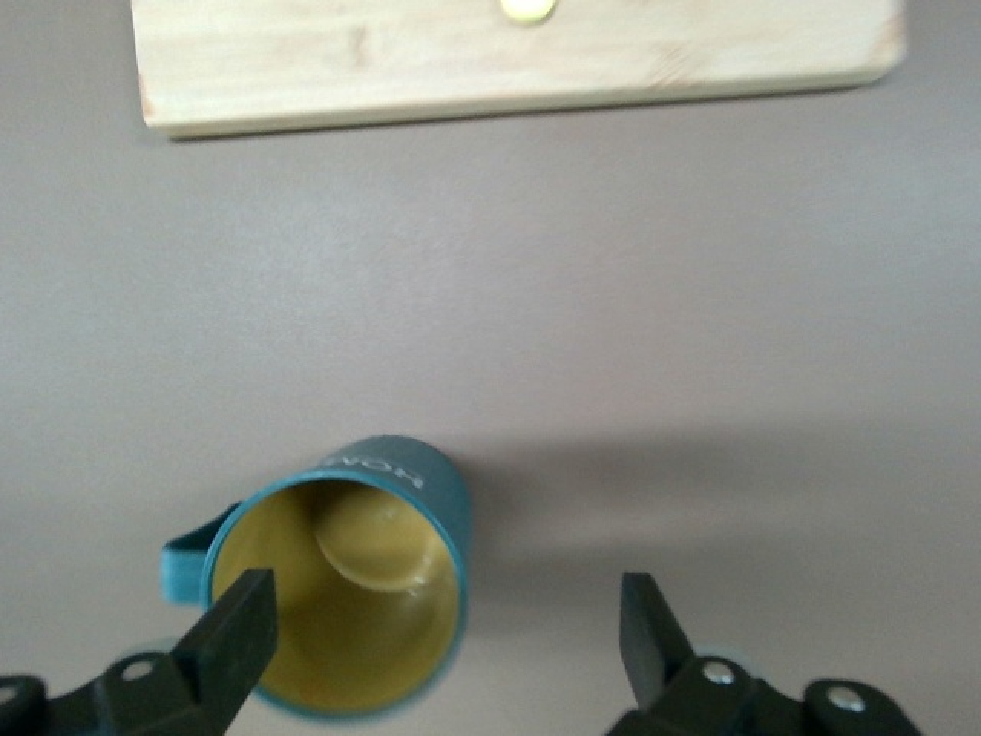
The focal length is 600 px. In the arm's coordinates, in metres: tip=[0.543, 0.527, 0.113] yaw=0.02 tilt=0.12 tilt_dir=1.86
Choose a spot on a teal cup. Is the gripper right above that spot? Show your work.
Teal cup: at (336, 589)
Spot straight below the gripper: (468, 532)
Gap right in the picture ~ -0.065 m
Gap up in the picture ~ -0.040 m
Picture right, in the arm's axes = (cos(yaw), sin(yaw)) = (cos(0.02), sin(0.02)) = (1.000, 0.020)
Picture up, in the arm's axes = (-sin(yaw), cos(yaw)) = (-0.020, 1.000)
Move = gap right * picture right + gap up * picture up = -0.065 * (1.000, 0.020) + (-0.040) * (-0.020, 1.000) = (-0.064, -0.041) m
Goal = tip + move = (0.543, 0.527) + (-0.064, -0.041) = (0.479, 0.486) m
Length of the move = sqrt((-0.064)**2 + (-0.041)**2) = 0.076 m
Lined up (within 0.02 m)? 0.076 >= 0.02, so no
